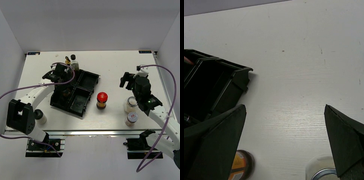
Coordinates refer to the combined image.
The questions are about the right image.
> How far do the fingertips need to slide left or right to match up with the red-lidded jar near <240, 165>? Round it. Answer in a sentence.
The side offset from the fingertips to the red-lidded jar near <240, 165> works out to 9 cm left.
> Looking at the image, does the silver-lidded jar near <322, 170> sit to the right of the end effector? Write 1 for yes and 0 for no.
1
